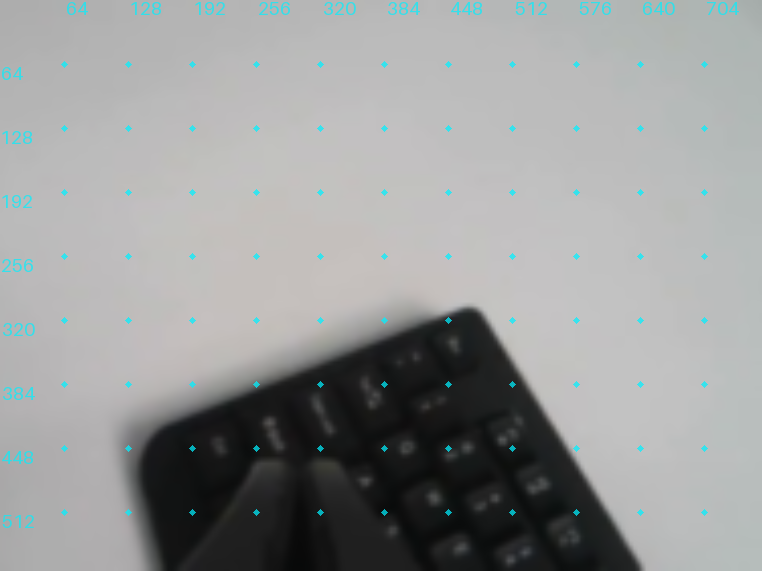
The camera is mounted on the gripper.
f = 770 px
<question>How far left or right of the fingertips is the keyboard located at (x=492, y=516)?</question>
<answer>0.068 meters right</answer>
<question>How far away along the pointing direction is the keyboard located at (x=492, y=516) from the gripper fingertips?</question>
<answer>0.118 meters</answer>
